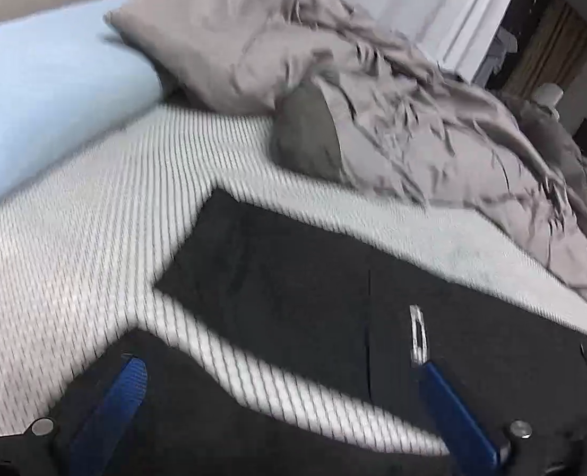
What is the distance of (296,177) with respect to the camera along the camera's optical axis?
525mm

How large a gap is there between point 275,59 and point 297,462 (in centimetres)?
67.1

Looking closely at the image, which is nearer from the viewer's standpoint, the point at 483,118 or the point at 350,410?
the point at 350,410

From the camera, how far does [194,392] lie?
22.9cm

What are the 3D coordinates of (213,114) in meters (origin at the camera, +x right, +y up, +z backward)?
(-0.149, 0.238, -0.586)

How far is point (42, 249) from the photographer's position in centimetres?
27.3

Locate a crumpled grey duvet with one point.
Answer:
(450, 142)

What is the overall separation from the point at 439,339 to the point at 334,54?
631mm

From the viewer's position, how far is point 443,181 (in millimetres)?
640

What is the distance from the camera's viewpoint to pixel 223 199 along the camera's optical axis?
41.6 centimetres

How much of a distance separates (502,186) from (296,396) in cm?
69.1

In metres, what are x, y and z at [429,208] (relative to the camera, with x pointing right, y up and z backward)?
(0.271, 0.063, -0.622)

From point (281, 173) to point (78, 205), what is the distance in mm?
308

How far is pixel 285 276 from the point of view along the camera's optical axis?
34.2 centimetres

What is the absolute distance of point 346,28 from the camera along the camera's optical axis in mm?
652

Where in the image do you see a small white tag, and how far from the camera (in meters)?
(418, 333), 0.345 meters

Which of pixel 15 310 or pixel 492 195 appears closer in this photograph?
pixel 15 310

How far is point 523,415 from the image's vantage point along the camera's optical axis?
0.941 feet

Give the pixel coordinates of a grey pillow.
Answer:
(206, 41)

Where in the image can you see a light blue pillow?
(15, 95)
